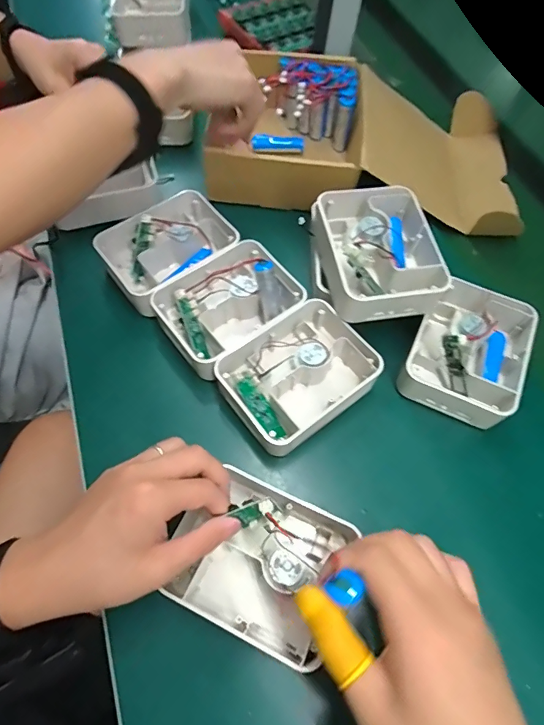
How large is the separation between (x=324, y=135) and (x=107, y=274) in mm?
348

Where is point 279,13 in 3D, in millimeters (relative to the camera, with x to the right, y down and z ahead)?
(11, -534, 672)

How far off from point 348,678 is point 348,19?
2.277 ft

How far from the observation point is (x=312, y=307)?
423 millimetres

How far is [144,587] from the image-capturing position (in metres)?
0.274

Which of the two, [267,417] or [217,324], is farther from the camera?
[217,324]

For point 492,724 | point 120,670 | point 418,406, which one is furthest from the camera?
point 418,406

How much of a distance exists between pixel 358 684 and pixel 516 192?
1.958 feet

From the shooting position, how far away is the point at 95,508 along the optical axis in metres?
0.275

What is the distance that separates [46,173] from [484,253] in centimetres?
47.0

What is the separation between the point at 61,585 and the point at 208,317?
261 mm

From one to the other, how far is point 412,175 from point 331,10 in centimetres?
24.4

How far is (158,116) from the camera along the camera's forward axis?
0.375 m

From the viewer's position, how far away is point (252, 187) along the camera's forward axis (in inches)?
19.76

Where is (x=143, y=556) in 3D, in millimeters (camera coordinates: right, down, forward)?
(-79, 119, 268)

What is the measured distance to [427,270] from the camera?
39.5cm

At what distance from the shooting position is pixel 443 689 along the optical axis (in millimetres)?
197

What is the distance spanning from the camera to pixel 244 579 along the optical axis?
0.335 metres

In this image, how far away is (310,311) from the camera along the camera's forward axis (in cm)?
42.5

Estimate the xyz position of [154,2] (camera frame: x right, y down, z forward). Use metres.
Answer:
(-0.165, -0.505, 0.616)

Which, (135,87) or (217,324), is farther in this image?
(217,324)

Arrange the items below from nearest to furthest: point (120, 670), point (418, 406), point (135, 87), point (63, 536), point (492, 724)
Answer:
point (492, 724) < point (63, 536) < point (120, 670) < point (135, 87) < point (418, 406)

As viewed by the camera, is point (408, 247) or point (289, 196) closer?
point (408, 247)
